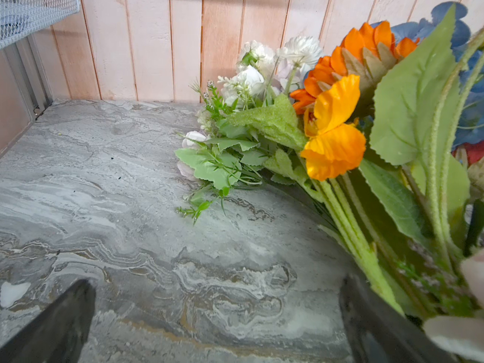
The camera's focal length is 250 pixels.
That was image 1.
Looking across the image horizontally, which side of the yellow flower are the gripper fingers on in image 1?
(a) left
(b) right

a

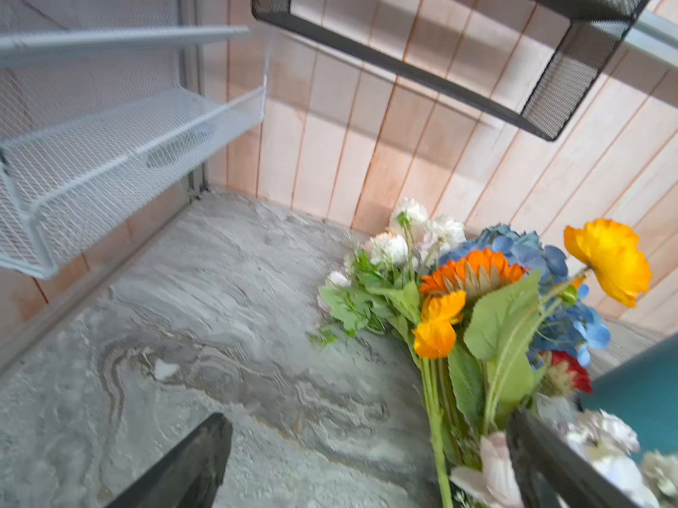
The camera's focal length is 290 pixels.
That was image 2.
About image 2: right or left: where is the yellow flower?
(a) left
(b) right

b

